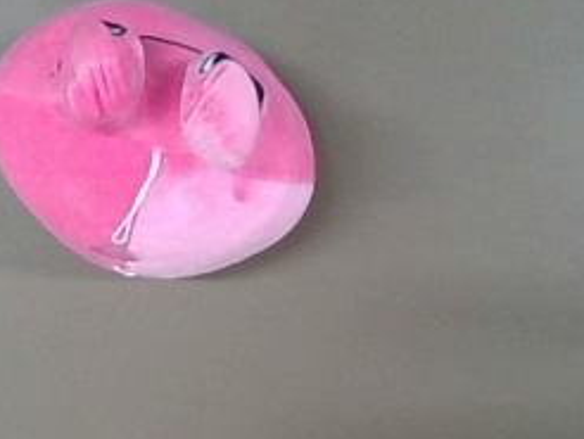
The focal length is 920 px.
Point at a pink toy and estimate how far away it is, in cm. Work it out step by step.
Position in the image: (148, 138)
Opposite edges: (38, 27), (261, 250)
Size in the image = √((261 - 38)² + (250 - 27)²) = 315 px
Actual size ≈ 16.9 cm
Depth = focal length × actual size / size in the image = 920 × 16.9 / 315 = 49.4 cm
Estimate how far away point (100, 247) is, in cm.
50.6
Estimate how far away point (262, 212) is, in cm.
50.0
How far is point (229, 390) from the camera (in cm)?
62.6
